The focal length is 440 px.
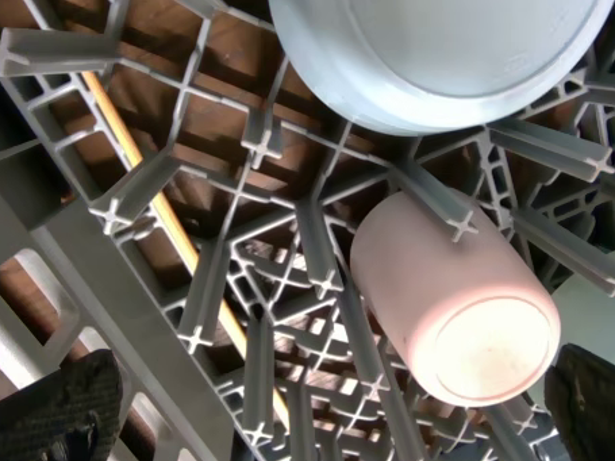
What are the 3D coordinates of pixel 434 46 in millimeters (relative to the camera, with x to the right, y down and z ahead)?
(38, -55, 127)

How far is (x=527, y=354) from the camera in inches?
6.16

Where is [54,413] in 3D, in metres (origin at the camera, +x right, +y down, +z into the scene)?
(-0.043, 0.031, 0.077)

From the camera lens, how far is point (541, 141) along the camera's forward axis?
0.18 m

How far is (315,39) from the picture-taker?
13.3cm

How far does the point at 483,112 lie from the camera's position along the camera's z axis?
0.14m

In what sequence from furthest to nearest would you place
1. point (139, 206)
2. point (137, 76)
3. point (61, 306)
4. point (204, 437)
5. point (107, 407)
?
point (204, 437) > point (137, 76) > point (61, 306) > point (139, 206) > point (107, 407)

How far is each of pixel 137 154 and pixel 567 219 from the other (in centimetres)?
23.3

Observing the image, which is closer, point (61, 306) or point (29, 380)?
point (29, 380)

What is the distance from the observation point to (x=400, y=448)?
0.20 meters

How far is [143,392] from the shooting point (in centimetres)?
20.6

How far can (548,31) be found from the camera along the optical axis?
12.8 centimetres

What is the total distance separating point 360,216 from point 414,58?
0.395 ft

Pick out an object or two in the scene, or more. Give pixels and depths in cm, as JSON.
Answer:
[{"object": "pink cup", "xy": [460, 310], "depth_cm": 14.7}]

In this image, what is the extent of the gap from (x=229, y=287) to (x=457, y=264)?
135 millimetres

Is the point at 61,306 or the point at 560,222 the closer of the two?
the point at 61,306

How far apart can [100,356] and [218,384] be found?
0.611ft

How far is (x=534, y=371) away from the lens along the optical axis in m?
0.16
